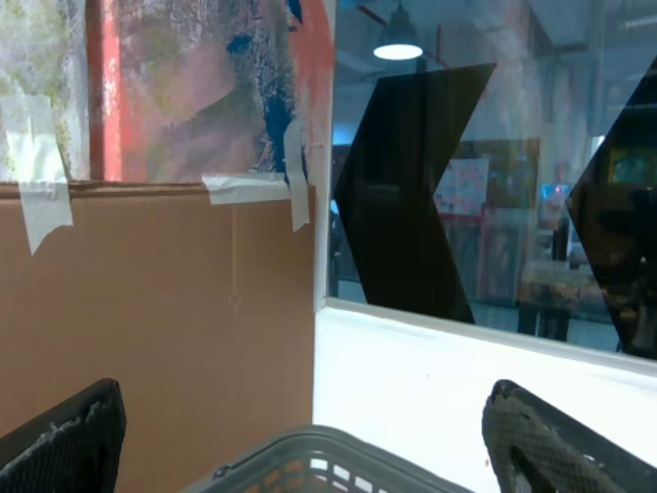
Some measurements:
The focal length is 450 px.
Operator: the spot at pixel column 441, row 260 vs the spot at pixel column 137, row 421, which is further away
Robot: the spot at pixel column 441, row 260
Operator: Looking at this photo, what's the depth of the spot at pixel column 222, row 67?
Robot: 647 mm
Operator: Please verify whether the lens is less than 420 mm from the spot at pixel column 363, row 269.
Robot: no
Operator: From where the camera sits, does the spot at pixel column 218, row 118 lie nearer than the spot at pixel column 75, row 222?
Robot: no
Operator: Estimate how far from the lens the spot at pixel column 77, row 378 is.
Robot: 503 mm
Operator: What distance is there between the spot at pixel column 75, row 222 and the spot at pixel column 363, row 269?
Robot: 535 mm
